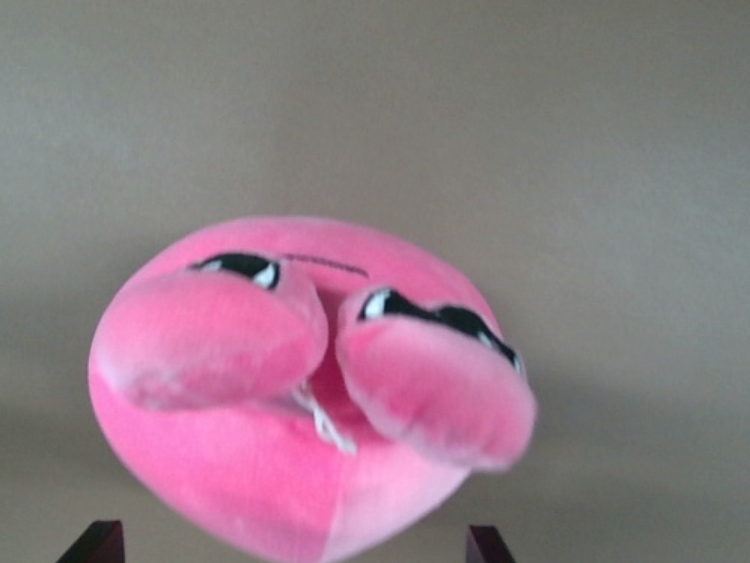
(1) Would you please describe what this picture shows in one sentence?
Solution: A pink plush toy with black-and-white markings and two rounded limbs lies on a plain greyish-brown surface, with the dark tips of a gripper at the bottom edge.
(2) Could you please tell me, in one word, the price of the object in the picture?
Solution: Unknown
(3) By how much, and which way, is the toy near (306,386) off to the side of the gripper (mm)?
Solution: 2 millimeters right
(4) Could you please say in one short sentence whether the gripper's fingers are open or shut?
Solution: The gripper's fingers are open.
